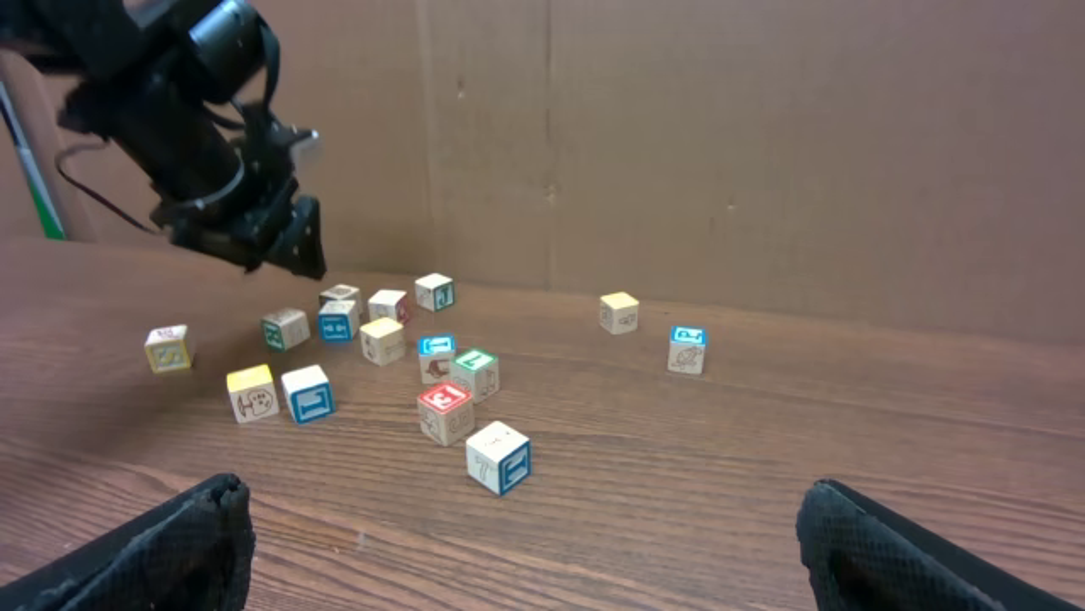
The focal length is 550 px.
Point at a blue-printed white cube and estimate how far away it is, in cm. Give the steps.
Location: (499, 448)
Edges: (473, 476), (526, 436)
Size in the image = √((526 − 473)² + (476 − 436)²) = 66 px
Physical size ≈ 4.3 cm
Depth = focal length × physical size ÷ size in the image = 550 × 4.3 ÷ 66 = 35.8 cm
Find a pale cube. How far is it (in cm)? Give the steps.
Location: (446, 406)
Edges: (442, 384), (450, 443)
Size in the image = √((450 − 442)² + (443 − 384)²) = 60 px
Physical size ≈ 4.3 cm
Depth = focal length × physical size ÷ size in the image = 550 × 4.3 ÷ 60 = 39.4 cm
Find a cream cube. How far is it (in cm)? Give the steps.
Location: (250, 384)
Edges: (246, 370), (258, 418)
Size in the image = √((258 − 246)² + (418 − 370)²) = 49 px
Physical size ≈ 3.8 cm
Depth = focal length × physical size ÷ size in the image = 550 × 3.8 ÷ 49 = 42.7 cm
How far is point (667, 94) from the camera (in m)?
0.540
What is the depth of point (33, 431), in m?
0.417
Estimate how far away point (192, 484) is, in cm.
36.6
